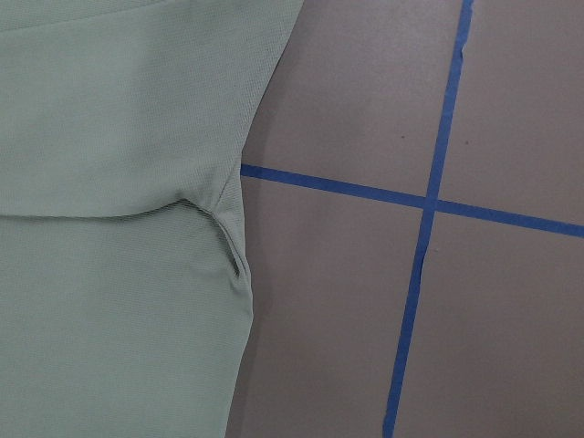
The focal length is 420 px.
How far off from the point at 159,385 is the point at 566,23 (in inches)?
18.26

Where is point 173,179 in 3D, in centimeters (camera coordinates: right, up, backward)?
(-9.8, 3.2, -34.7)

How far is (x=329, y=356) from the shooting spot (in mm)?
356

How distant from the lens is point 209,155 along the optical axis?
1.137 ft

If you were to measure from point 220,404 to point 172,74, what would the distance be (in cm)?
27.9

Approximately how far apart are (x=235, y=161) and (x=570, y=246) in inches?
11.53

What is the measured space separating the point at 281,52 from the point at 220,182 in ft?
0.40

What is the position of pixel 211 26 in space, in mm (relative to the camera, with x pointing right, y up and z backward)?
(-70, 162, -358)

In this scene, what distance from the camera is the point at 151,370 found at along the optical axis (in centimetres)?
35.2

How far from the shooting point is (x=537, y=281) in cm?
35.8

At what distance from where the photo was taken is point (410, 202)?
35.8 cm

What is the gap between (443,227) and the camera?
1.175 feet

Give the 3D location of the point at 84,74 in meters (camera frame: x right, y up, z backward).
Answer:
(-0.175, 0.120, -0.353)

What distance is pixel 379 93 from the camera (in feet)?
1.18

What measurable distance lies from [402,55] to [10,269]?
377mm

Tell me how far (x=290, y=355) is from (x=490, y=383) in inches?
6.74

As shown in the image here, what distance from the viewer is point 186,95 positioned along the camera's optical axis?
35.3cm

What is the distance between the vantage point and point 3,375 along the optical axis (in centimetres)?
35.1
